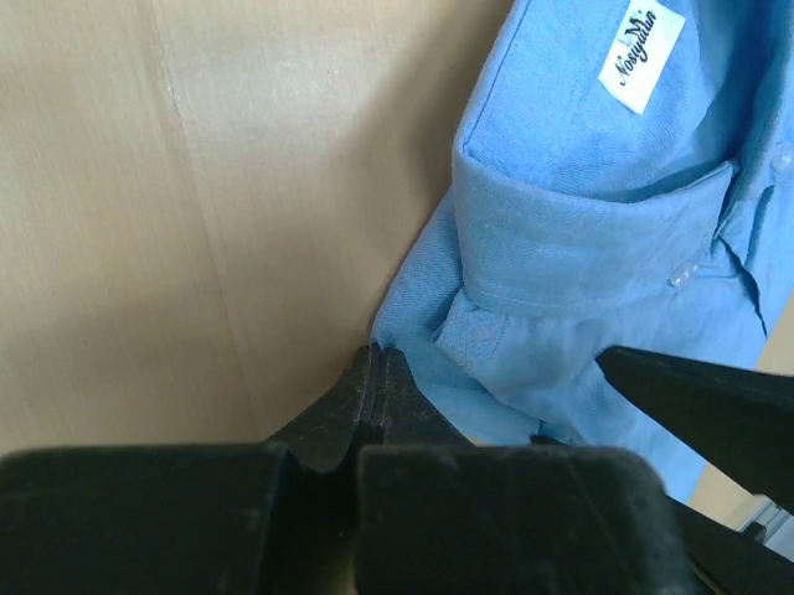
> If the blue cloth near (593, 226) stays put, must the gripper move to the right to align with it? Return a boolean.
True
> Which vertical direction in the image is the white label near (649, 31) from the blue cloth near (593, 226)? Answer up or down.
Up.
> As seen in the picture, which way should the gripper move horizontally to make room between itself and the white label near (649, 31)?
Left.
> Would a 10 cm forward shift leave the gripper's fingertips beyond the white label near (649, 31)? Return a boolean.
True
